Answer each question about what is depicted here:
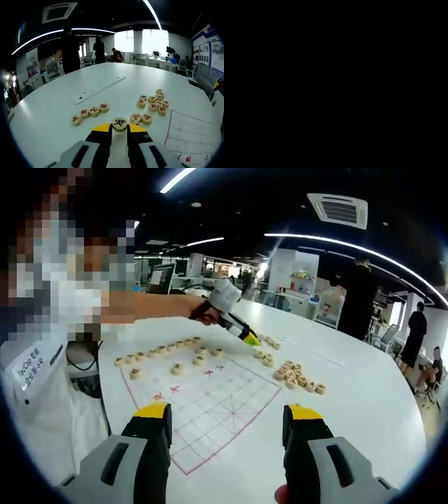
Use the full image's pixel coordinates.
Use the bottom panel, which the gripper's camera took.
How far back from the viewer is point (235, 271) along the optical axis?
16.777ft

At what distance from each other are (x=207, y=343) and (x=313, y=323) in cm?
79.7

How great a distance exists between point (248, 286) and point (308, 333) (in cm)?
460.4

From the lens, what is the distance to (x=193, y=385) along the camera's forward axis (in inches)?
10.79

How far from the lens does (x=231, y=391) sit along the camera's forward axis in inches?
10.67

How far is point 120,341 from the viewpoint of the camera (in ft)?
1.234

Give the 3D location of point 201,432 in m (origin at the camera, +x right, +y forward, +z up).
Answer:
(-0.037, 0.181, -0.140)

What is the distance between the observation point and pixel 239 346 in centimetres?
44.9

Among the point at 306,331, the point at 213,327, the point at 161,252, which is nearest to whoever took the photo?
the point at 213,327

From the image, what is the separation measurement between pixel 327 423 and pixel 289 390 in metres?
0.114

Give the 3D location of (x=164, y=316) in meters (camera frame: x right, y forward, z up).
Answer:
(-0.166, 0.361, 0.055)

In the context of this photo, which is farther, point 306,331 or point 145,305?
point 306,331

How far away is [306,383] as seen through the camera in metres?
0.288

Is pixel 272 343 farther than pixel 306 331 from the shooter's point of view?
No

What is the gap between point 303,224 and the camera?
2478mm

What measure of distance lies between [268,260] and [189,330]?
17.845 feet

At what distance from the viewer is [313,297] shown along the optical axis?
3450 mm
